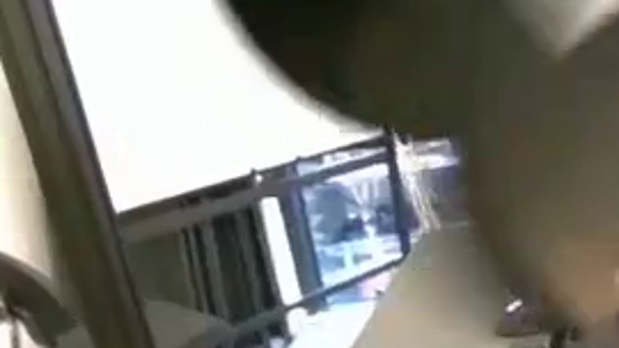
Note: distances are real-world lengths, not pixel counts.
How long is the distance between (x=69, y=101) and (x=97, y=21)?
210.9 cm

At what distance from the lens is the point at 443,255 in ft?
4.14

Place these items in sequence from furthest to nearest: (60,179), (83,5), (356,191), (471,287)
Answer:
(356,191)
(83,5)
(471,287)
(60,179)

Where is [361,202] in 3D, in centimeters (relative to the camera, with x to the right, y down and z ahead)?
(24.3, 13.1, 342.3)

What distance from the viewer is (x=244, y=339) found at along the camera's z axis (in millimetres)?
3100

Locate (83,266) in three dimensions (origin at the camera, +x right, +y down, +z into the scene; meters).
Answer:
(-0.163, 0.071, 0.600)

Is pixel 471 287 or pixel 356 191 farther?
pixel 356 191

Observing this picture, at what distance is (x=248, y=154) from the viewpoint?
9.539 ft

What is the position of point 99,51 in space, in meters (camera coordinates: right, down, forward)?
(-0.638, -0.379, 2.598)

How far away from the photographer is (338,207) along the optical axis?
3.43 m

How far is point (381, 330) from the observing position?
3.347ft

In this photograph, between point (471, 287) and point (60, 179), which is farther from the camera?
point (471, 287)

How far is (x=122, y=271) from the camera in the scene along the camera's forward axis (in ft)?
2.00

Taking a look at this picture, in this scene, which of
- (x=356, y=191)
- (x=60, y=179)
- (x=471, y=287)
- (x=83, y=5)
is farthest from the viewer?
(x=356, y=191)

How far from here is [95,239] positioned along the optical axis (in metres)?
0.60

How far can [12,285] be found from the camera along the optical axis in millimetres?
1910

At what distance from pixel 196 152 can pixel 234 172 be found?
168mm

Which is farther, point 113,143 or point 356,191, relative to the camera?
point 356,191

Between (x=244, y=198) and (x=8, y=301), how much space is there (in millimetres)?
1097

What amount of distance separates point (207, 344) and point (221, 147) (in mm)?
923

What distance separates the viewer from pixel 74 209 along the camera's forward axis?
59.3cm

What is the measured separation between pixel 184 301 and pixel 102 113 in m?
0.71

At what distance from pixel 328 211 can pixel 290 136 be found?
21.66 inches
